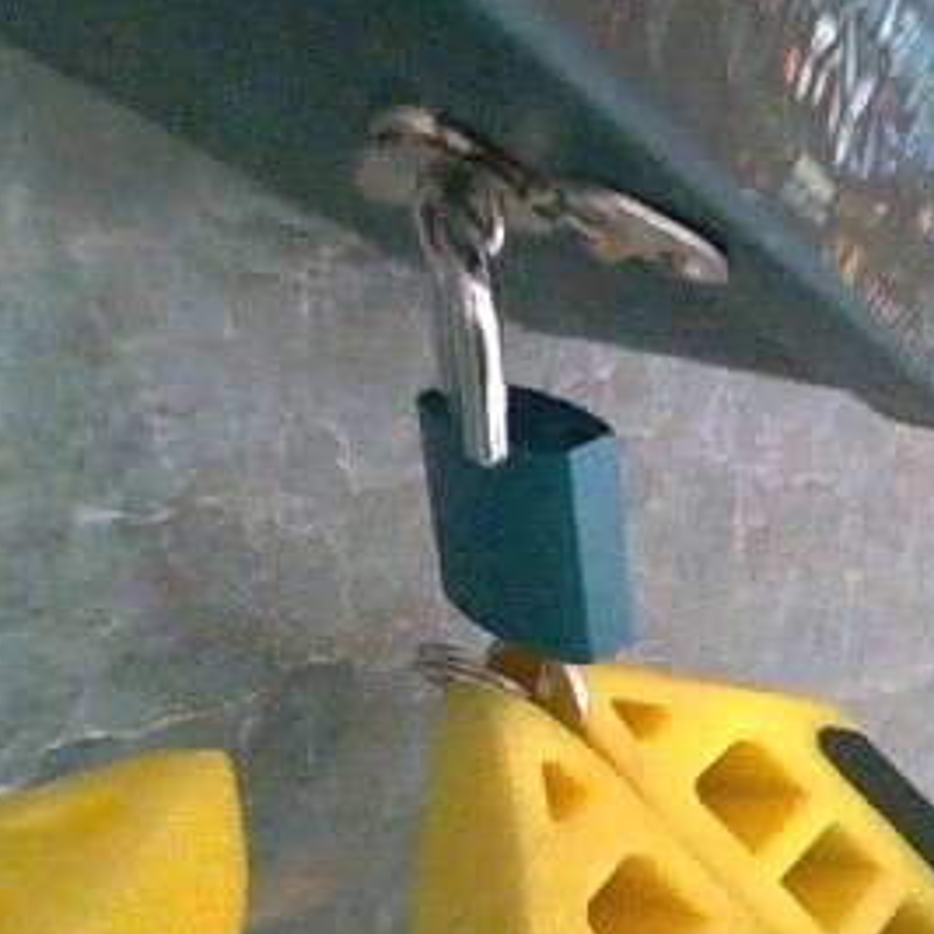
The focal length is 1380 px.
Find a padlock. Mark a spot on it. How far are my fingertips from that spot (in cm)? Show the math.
Where the fingertips would meet: at (616, 785), depth: about 9.4 cm
Padlock: at (533, 568), depth: about 13.7 cm
Ahead = object depth - fingertip depth = 13.7 - 9.4 = 4.3 cm
Right of the fingertips: about -0.8 cm
Down from the fingertips: about -0.6 cm
Total distance = sqrt(ahead^2 + right^2 + down^2) = sqrt(4.3^2 + (-0.8)^2 + (-0.6)^2) = 4.4 cm
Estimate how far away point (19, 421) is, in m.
0.143
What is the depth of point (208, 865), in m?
0.088
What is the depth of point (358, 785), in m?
0.195
